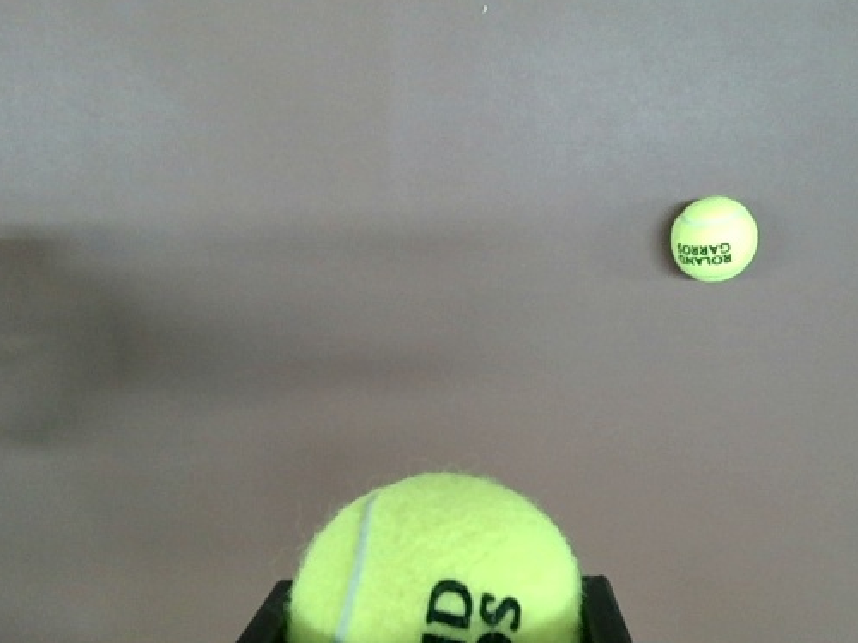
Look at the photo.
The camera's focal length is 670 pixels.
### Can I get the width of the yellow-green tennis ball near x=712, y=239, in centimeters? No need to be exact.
Roughly 7 centimetres.

